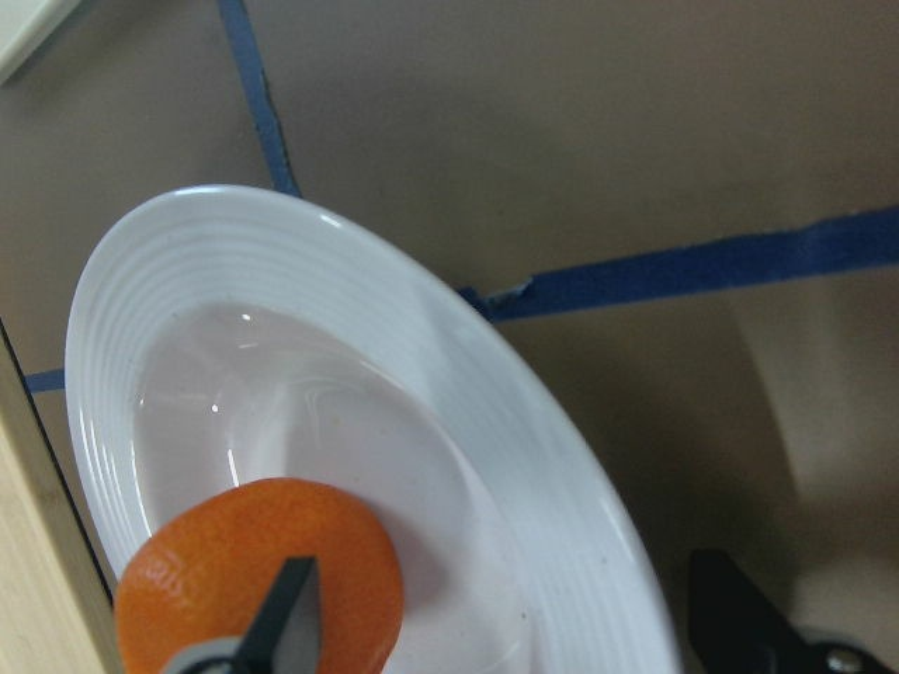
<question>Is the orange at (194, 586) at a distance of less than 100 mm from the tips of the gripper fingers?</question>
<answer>Yes</answer>
